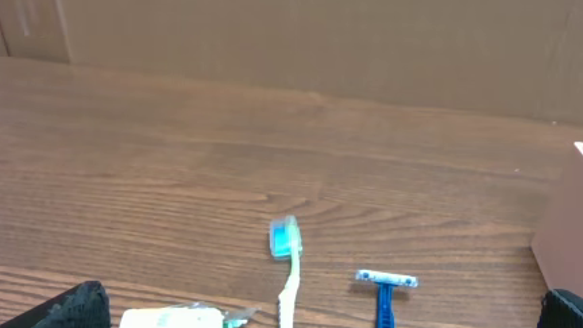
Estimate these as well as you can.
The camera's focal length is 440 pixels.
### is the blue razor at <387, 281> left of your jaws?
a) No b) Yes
a) No

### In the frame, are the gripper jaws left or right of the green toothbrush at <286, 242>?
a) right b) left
a) right

